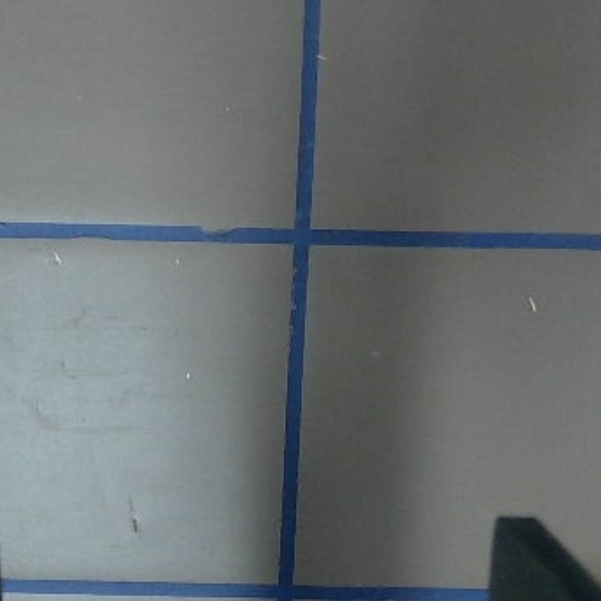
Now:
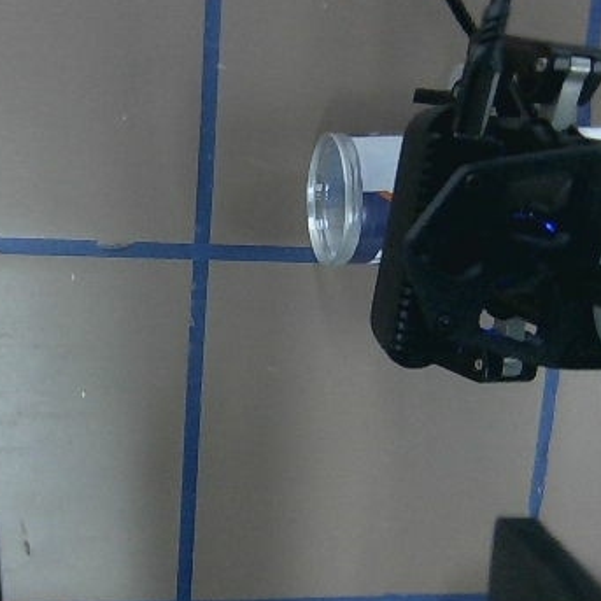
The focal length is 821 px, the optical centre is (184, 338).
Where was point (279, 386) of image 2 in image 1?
[381, 369]
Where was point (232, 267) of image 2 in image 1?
[331, 251]
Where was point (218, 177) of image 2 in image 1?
[319, 164]
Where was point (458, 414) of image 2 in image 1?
[567, 400]
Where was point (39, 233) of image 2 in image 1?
[147, 220]
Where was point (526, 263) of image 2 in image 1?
moved
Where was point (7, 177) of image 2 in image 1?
[118, 168]
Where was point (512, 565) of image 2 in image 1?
on the gripper
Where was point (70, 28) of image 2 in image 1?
[177, 25]
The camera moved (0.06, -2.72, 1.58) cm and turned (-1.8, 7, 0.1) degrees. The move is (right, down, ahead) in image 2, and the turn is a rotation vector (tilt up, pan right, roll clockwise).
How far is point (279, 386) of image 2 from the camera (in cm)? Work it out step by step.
Match in image 1: (381, 369)
Lens distortion: small
Corrected for the turn = (381, 369) rotated by (1.8, -7, -0.1) degrees = (277, 343)
Parallax in y = 343 - 386 = -43 px
Pixels from centre = 343 - 338 = 5 px
Depth = (focal length × move down - pixels from centre × move ahead) / parallax = (821 × (-2.72) - 5 × 1.58) / (-43) = (-2233.12 - 7.9) / (-43) = -2241.02 / (-43) = 52.1 cm
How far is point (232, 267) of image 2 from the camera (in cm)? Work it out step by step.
Match in image 1: (331, 251)
Lens distortion: small
Corrected for the turn = (331, 251) rotated by (1.8, -7, -0.1) degrees = (229, 226)
Parallax in y = 226 - 267 = -41 px
Pixels from centre = 226 - 338 = -112 px
Depth = (focal length × move down - pixels from centre × move ahead) / parallax = (821 × (-2.72) - (-112) × 1.58) / (-41) = (-2233.12 - (-176.96)) / (-41) = -2056.16 / (-41) = 50.2 cm
